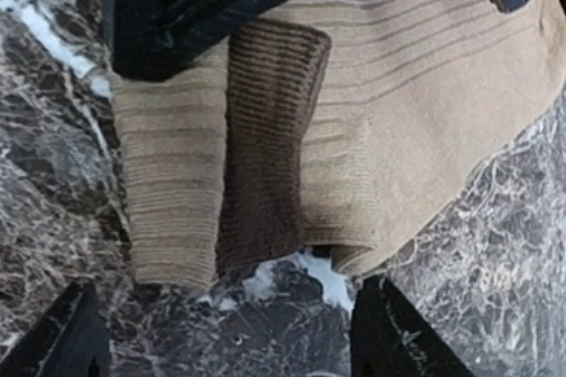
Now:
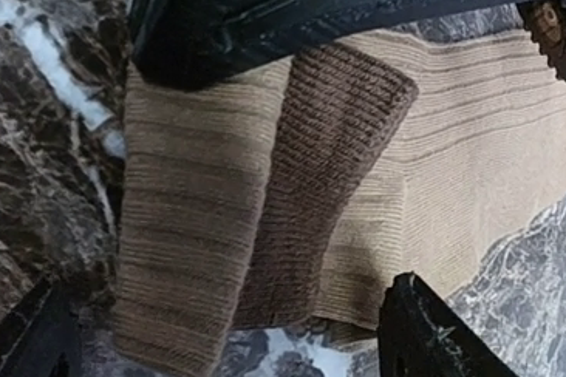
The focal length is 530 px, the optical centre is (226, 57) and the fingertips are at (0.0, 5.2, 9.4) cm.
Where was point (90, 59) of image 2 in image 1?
[72, 26]
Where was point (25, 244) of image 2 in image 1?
[40, 170]
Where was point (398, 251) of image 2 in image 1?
[370, 178]
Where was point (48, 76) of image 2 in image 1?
[43, 42]
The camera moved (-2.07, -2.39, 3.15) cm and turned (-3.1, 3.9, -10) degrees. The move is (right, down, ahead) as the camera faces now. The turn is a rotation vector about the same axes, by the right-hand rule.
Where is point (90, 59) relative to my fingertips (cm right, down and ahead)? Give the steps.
Same point in image 1: (72, 26)
Lens distortion: small
Without the rotation = (72, 26) rotated by (3.1, -3.9, 10) degrees = (42, -34)
Disparity in y = -34 − 59 = -93 px
Pixels from centre = -34 − 57 = -91 px
Depth = (focal length × move down − pixels from centre × move ahead) / disparity = (530 × (-2.39) − (-91) × 3.15) / (-93) = (-1266.7 − (-286.65)) / (-93) = -980.05 / (-93) = 10.5 cm
Right of the camera = (x − centre x) × depth / focal length = (90 − 226) × 10.5 / 530 = -2.7 cm
Down from the camera = (y − centre y) × depth / focal length = (59 − 57) × 10.5 / 530 = 0.0 cm
Offset = (right, down, depth) − fingertips = (-2.7, 0.0, 10.5) − (0.0, 5.2, 9.4) = (-2.7, -5.2, 1.1) cm
Is that point where the fingertips would close? no
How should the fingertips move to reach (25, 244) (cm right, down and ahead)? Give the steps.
Same point in image 1: (40, 170)
Lens distortion: too large to triangulate
Estimated depth ≈ 9.4 cm
Right of the camera ≈ -3.9 cm
Down from the camera ≈ 3.7 cm
Offset = (right, down, depth) − fingertips = (-3.9, 3.7, 9.4) − (0.0, 5.2, 9.4) = (-3.9, -1.5, 0.0) cm
Is that point where the fingertips would close? maybe
